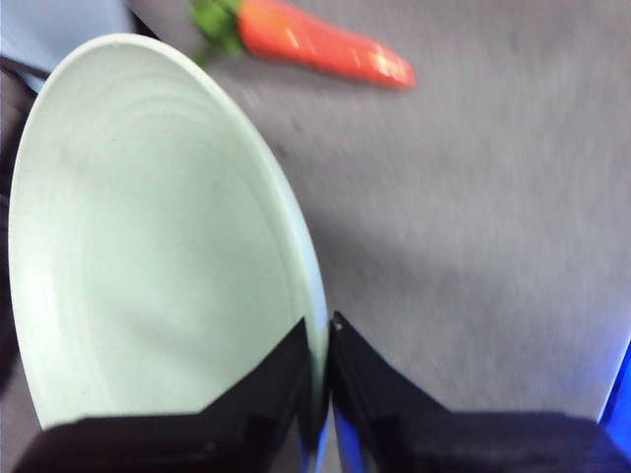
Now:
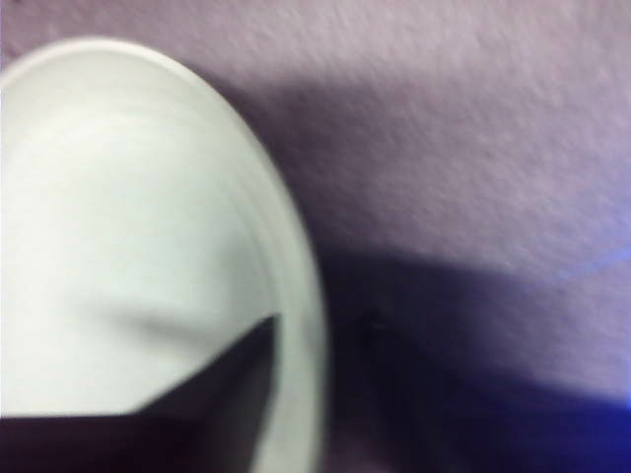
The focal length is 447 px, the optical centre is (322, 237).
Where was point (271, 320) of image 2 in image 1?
on the gripper
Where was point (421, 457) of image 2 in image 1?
on the gripper
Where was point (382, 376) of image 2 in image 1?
on the gripper
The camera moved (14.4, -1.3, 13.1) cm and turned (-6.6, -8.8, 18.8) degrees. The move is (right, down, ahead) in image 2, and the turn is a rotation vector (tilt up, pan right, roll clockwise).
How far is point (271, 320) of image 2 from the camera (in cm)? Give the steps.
Same point in image 1: it moves with the camera, so can't triangulate
Depth ≈ 12.7 cm
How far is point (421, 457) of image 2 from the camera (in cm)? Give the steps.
Same point in image 1: it moves with the camera, so can't triangulate
Depth ≈ 8.9 cm
